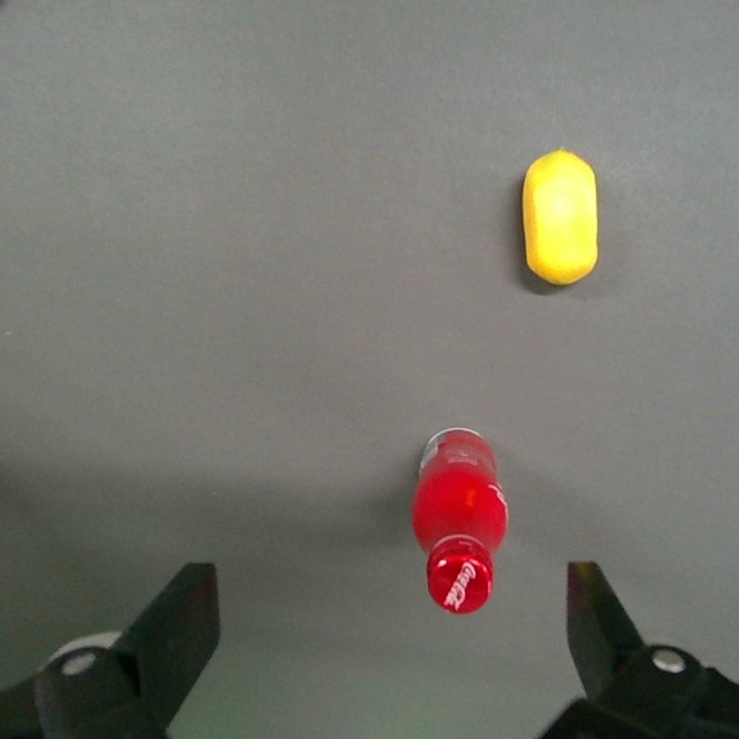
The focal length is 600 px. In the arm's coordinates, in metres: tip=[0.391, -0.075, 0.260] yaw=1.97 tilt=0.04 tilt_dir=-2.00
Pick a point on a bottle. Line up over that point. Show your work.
Bottle: pixel (458, 507)
Spot straight below the gripper: (422, 406)
Error right in the picture ≈ 0.021 m
Error up in the picture ≈ -0.027 m
Picture right, in the arm's axes = (cos(yaw), sin(yaw)) = (cos(1.97), sin(1.97)) = (-0.389, 0.921)
Picture up, in the arm's axes = (-sin(yaw), cos(yaw)) = (-0.921, -0.389)
Move = error right · picture right + error up · picture up = 0.021 · (-0.389, 0.921) + (-0.027) · (-0.921, -0.389) = (0.017, 0.030) m
Target = tip + move = (0.391, -0.075) + (0.017, 0.030) = (0.408, -0.045) m
Distance to move = √(0.017² + 0.030²) = 0.034 m
Lined up to begin with (within 0.02 m)? 0.034 ≥ 0.02, so no
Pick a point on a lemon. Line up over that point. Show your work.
Lemon: pixel (561, 185)
Spot straight below the gripper: (422, 406)
Error right in the picture ≈ 0.089 m
Error up in the picture ≈ 0.142 m
Picture right, in the arm's axes = (cos(yaw), sin(yaw)) = (cos(1.97), sin(1.97)) = (-0.389, 0.921)
Picture up, in the arm's axes = (-sin(yaw), cos(yaw)) = (-0.921, -0.389)
Move = error right · picture right + error up · picture up = 0.089 · (-0.389, 0.921) + 0.142 · (-0.921, -0.389) = (-0.165, 0.027) m
Target = tip + move = (0.391, -0.075) + (-0.165, 0.027) = (0.226, -0.048) m
Distance to move = √((-0.165)² + 0.027²) = 0.167 m
Lined up to begin with (within 0.02 m)? 0.167 ≥ 0.02, so no
